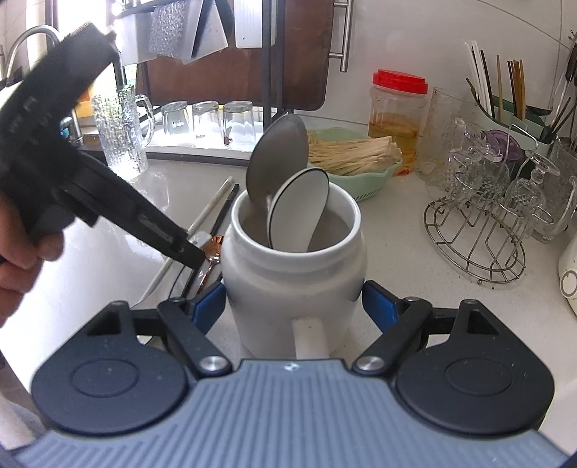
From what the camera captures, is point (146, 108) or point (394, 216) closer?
point (394, 216)

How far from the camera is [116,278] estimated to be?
0.801 ft

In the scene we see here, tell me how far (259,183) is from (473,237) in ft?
1.075

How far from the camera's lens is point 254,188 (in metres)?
0.117

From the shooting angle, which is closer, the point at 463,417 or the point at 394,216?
the point at 463,417

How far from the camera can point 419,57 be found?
365 mm

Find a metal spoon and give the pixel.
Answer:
[278, 158]

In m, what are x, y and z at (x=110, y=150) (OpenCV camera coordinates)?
(-0.310, -0.128, 0.359)

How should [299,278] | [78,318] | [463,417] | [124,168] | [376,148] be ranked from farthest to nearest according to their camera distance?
[124,168], [376,148], [78,318], [299,278], [463,417]

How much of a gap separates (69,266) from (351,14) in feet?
1.829

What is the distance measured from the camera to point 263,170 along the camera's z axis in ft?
0.376

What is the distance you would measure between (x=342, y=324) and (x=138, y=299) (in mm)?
209

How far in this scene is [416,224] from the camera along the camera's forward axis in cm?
33.1

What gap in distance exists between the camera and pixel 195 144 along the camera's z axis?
1.520ft

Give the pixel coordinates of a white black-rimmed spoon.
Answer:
[299, 209]

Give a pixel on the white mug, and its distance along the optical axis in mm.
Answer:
(294, 270), 101 mm

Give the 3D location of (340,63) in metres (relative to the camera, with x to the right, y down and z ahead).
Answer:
(0.079, -0.277, 0.386)

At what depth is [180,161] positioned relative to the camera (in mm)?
438

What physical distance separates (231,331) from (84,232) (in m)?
0.268

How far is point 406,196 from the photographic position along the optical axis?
0.378m
